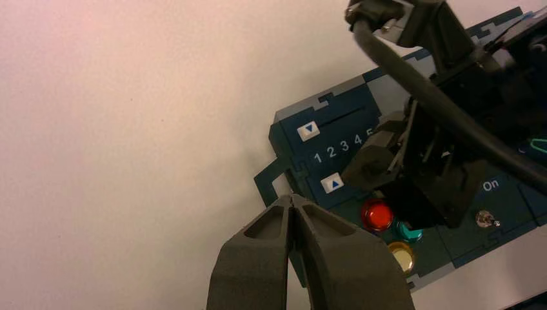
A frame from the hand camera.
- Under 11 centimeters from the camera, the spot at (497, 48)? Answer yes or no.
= No.
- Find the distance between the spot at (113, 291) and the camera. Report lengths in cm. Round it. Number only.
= 34
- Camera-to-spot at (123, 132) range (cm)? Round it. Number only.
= 36
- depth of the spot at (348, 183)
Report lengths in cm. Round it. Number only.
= 26
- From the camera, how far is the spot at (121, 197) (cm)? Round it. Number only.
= 35
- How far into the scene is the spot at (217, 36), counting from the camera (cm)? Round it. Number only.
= 37
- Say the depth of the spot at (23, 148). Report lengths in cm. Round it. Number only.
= 35
